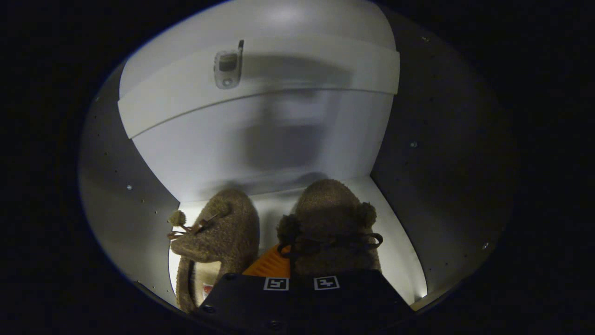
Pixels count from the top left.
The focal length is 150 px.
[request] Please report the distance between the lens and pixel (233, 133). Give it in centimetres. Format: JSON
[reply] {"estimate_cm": 13.6}
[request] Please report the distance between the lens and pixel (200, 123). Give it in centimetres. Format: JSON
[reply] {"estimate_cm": 11.7}
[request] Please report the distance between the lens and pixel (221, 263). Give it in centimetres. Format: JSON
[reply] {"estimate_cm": 8.9}
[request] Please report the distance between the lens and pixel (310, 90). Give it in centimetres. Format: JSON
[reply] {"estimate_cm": 11.7}
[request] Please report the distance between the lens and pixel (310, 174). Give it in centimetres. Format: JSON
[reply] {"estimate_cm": 20.3}
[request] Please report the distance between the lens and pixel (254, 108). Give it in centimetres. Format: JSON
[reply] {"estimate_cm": 12.2}
